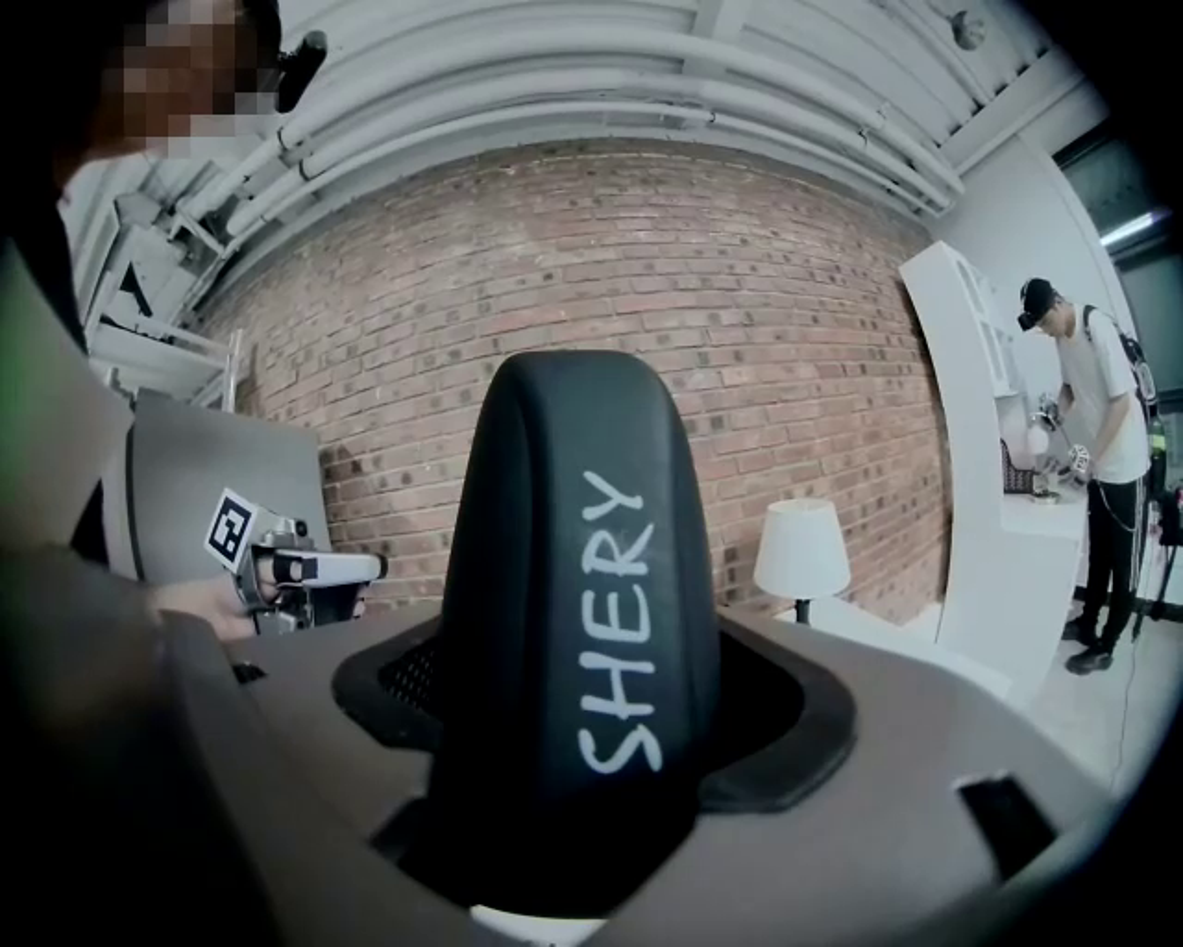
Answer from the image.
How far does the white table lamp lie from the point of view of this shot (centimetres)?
47.2 cm.
